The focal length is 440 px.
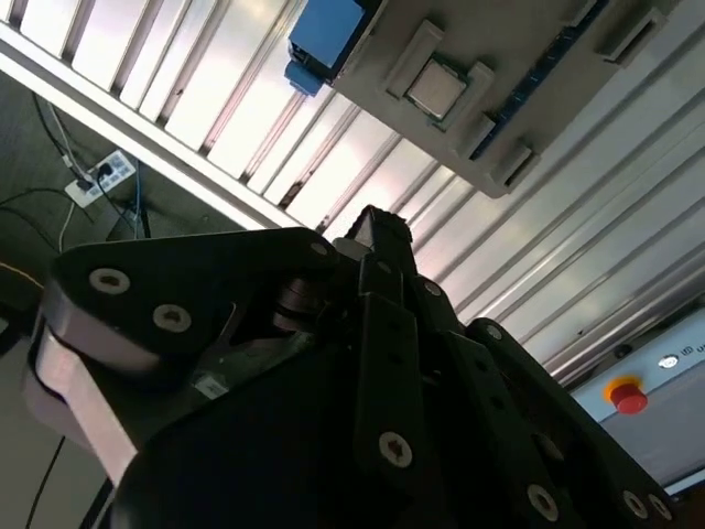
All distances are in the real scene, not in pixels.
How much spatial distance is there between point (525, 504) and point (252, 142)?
0.34m

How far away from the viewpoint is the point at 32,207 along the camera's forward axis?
1333mm

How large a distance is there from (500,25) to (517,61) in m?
0.03

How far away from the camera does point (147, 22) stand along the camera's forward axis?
320 millimetres

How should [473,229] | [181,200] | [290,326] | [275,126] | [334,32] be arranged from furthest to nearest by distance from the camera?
[181,200] → [473,229] → [275,126] → [334,32] → [290,326]

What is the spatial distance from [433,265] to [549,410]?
1.037 ft

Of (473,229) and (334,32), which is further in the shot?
(473,229)

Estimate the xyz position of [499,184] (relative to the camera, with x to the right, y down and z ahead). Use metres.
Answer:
(0.115, -0.060, 0.338)

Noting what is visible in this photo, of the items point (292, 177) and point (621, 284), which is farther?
point (621, 284)

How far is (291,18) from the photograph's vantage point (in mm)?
313

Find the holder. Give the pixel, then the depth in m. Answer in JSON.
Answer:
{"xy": [540, 56], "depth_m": 0.310}

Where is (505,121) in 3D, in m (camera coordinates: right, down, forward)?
(0.112, -0.102, 0.314)

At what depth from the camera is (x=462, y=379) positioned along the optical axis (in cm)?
8.8

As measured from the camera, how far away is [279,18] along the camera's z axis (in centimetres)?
31.4

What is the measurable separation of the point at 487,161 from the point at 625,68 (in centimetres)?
10.8

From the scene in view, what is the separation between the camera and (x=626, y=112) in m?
0.34

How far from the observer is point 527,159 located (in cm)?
33.1

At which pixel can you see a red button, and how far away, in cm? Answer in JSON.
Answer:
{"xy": [626, 395], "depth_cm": 41.3}

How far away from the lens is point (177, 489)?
53mm
